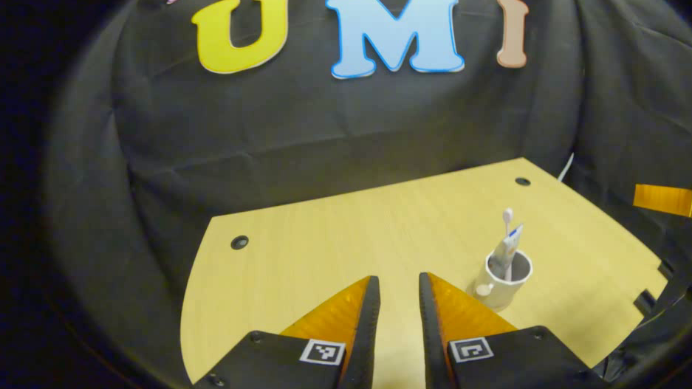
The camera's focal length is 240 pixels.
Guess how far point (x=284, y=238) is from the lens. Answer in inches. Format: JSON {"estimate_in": 23.5}
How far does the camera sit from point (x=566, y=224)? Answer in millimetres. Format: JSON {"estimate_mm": 389}
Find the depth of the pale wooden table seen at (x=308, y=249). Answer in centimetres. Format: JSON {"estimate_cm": 54.6}
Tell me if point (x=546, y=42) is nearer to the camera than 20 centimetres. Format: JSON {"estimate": false}
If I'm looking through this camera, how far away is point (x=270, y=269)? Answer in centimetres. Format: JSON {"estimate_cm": 51.0}
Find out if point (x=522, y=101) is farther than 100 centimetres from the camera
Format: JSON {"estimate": false}
